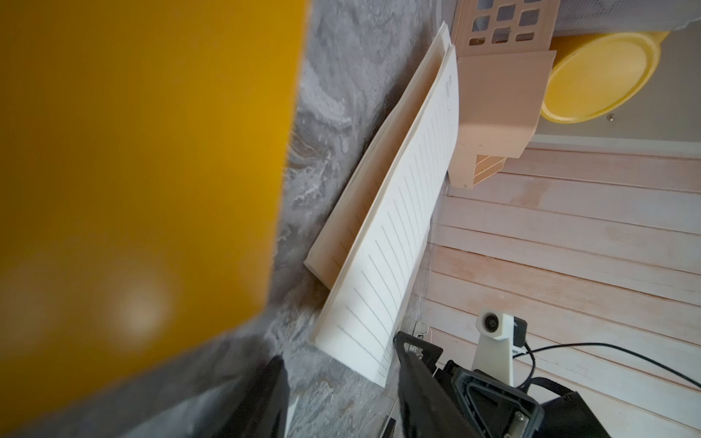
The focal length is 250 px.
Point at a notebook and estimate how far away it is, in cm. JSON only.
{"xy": [366, 251], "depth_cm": 11.0}
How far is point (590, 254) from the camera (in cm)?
49.3
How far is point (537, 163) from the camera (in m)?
0.534
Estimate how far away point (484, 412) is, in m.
0.231
